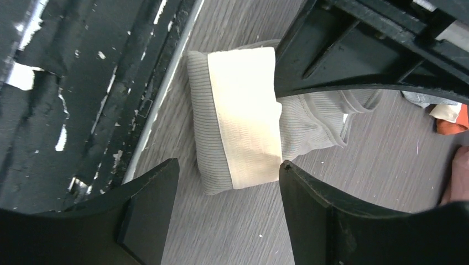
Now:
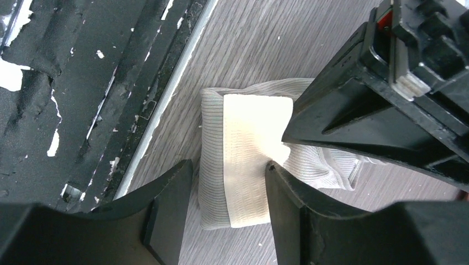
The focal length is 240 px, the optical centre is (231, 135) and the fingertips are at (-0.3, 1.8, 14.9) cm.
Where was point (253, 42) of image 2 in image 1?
[235, 41]
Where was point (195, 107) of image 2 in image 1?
[188, 101]
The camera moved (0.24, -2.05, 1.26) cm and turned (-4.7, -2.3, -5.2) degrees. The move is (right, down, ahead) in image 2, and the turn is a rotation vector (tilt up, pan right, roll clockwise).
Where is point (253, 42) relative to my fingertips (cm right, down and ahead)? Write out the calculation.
In image 1: (235, 41)
Lens distortion: small
With the camera's turn undone = (235, 41) rotated by (4.7, 2.3, 5.2) degrees = (255, 19)
Disparity in y = 19 - 42 = -23 px
Pixels from centre = 19 - 135 = -116 px
Depth = (focal length * move down - pixels from centre * move ahead) / disparity = (240 * (-2.05) - (-116) * 1.26) / (-23) = (-492 - (-146.16)) / (-23) = -345.84 / (-23) = 15.0 cm
Right of the camera = (x - centre x) * depth / focal length = (253 - 231) * 15.0 / 240 = 1.4 cm
Down from the camera = (y - centre y) * depth / focal length = (42 - 135) * 15.0 / 240 = -5.8 cm
Offset = (right, down, depth) - fingertips = (1.4, -5.8, 15.0) - (-0.3, 1.8, 14.9) = (1.7, -7.6, 0.1) cm
Between the fingers? no
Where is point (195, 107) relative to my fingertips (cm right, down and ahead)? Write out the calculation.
In image 1: (188, 101)
Lens distortion: small
With the camera's turn undone = (188, 101) rotated by (4.7, 2.3, 5.2) degrees = (201, 78)
Disparity in y = 78 - 107 = -29 px
Pixels from centre = 78 - 135 = -57 px
Depth = (focal length * move down - pixels from centre * move ahead) / disparity = (240 * (-2.05) - (-57) * 1.26) / (-29) = (-492 - (-71.82)) / (-29) = -420.18 / (-29) = 14.5 cm
Right of the camera = (x - centre x) * depth / focal length = (195 - 231) * 14.5 / 240 = -2.2 cm
Down from the camera = (y - centre y) * depth / focal length = (107 - 135) * 14.5 / 240 = -1.7 cm
Offset = (right, down, depth) - fingertips = (-2.2, -1.7, 14.5) - (-0.3, 1.8, 14.9) = (-1.9, -3.5, -0.4) cm
Between the fingers? no
